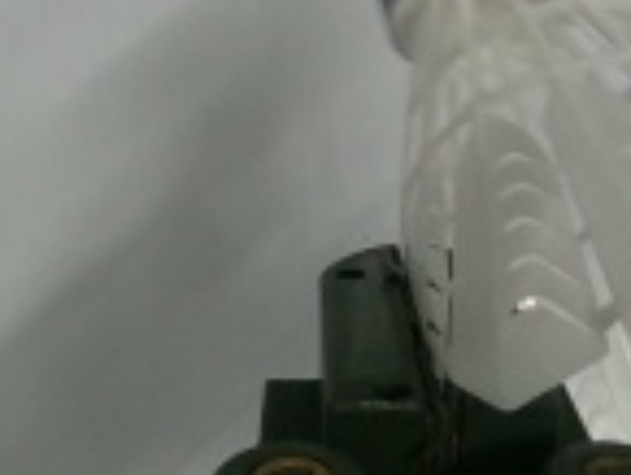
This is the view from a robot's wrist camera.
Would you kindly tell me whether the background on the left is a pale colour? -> Yes, the background on the left is pale grey.
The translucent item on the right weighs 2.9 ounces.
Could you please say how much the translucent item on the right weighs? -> It weighs 2.9 ounces.
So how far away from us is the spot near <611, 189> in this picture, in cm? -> 8.7 cm
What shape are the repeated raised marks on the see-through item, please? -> They are curved, like small arches.
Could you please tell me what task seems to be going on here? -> Gripping a translucent object
